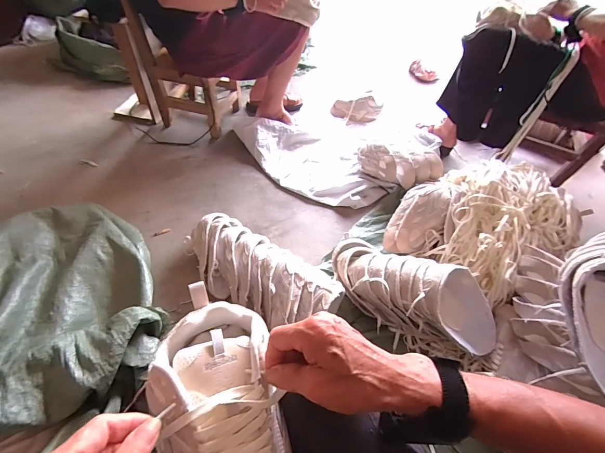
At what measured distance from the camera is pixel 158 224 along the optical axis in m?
1.057

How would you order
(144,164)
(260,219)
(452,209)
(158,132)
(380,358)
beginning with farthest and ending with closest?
(158,132)
(144,164)
(260,219)
(452,209)
(380,358)

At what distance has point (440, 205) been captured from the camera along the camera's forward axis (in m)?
0.921

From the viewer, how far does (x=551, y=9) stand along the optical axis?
3.552 ft

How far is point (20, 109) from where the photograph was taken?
55.65 inches

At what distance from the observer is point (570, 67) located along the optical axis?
1002 millimetres

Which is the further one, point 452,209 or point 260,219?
point 260,219

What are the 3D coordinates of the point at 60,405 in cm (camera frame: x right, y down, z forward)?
(-43.2, 31.9, 56.6)

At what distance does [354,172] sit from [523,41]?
0.692 meters

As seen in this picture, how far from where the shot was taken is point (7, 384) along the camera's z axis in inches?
21.49

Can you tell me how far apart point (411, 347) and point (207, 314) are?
69.5cm

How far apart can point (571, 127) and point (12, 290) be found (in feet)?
6.432

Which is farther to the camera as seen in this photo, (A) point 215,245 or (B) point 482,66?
(B) point 482,66

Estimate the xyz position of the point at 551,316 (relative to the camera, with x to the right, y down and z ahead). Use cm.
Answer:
(52.7, 19.0, 67.2)

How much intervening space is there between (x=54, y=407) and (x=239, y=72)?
1.108 metres

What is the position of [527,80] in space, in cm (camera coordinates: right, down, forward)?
(76.4, -49.6, 107.6)

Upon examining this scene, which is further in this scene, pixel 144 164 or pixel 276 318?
pixel 144 164

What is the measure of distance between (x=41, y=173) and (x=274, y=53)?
95.8cm

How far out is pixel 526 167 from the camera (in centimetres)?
96.0

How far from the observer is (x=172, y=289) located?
93.4 cm

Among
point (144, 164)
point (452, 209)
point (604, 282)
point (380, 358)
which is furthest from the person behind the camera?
point (144, 164)

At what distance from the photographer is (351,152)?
4.451ft

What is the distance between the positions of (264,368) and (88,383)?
0.461m
